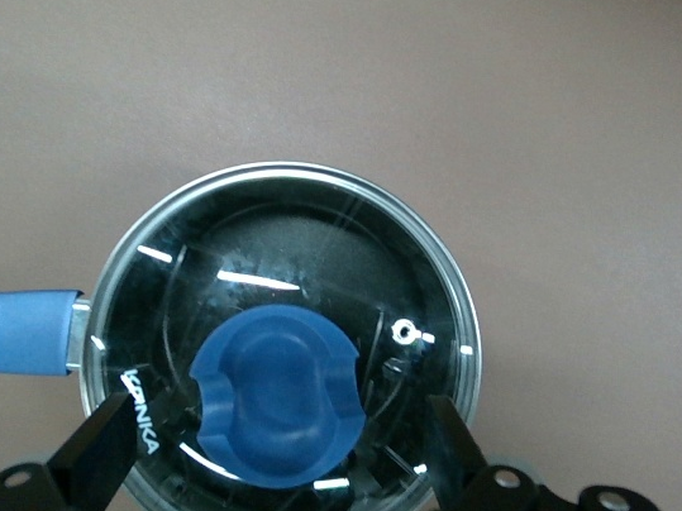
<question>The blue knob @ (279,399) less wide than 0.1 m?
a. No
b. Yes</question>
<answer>b</answer>
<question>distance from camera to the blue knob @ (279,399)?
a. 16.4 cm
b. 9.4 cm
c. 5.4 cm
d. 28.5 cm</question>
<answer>a</answer>
